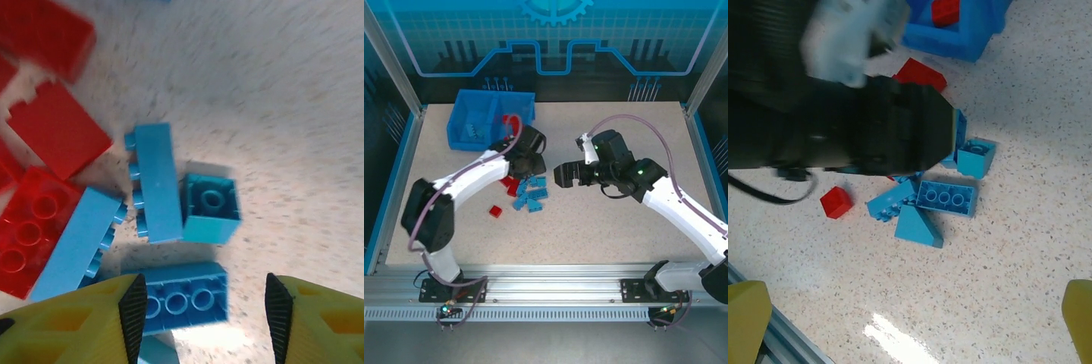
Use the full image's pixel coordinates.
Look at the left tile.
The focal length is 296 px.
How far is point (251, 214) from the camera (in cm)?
20.5
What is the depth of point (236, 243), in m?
0.204
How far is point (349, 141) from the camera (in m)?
0.220
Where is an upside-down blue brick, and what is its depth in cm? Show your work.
Pixel: (180, 296)
Edge pixels: (175, 265), (184, 326)
Apparent size = sqrt((184 - 175)^2 + (326 - 265)^2) = 62 px
Actual size ≈ 3.6 cm
Depth = focal length * actual size / apparent size = 296 * 3.6 / 62 = 17.2 cm
